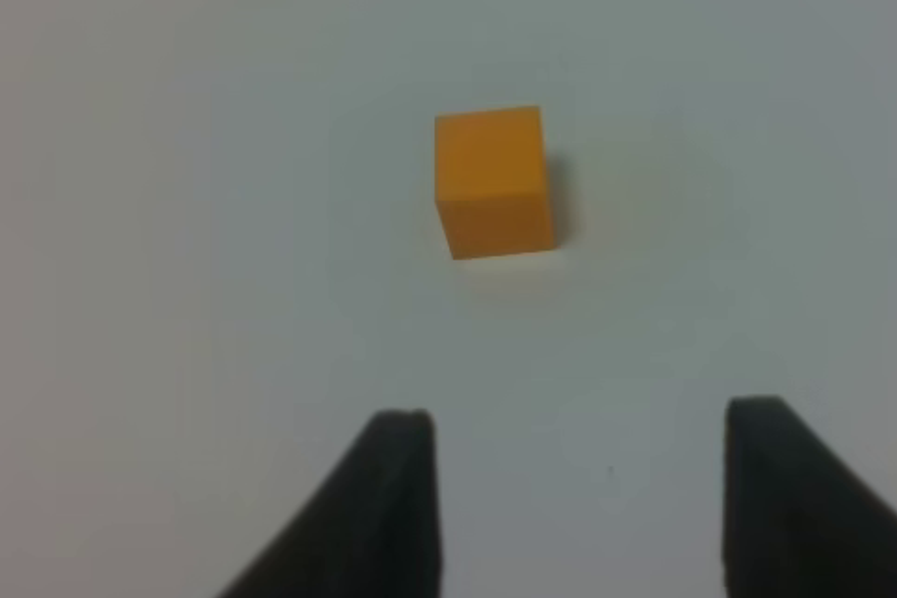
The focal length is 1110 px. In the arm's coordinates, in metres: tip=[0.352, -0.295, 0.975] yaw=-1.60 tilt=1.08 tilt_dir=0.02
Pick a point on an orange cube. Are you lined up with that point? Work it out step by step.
Orange cube: at (491, 181)
Spot straight below the gripper: below the picture
Gap right in the picture ≈ -0.034 m
Gap up in the picture ≈ 0.194 m
Picture right, in the arm's axes = (cos(yaw), sin(yaw)) = (cos(-1.60), sin(-1.60)) = (-0.029, -1.000)
Picture up, in the arm's axes = (-sin(yaw), cos(yaw)) = (1.000, -0.029)
Move = gap right × picture right + gap up × picture up = -0.034 × (-0.029, -1.000) + 0.194 × (1.000, -0.029) = (0.195, 0.028) m
Goal = tip + move = (0.352, -0.295) + (0.195, 0.028) = (0.547, -0.267) m
Distance to move = √(0.195² + 0.028²) = 0.197 m
Lined up (within 0.02 m)? 0.197 ≥ 0.02, so no
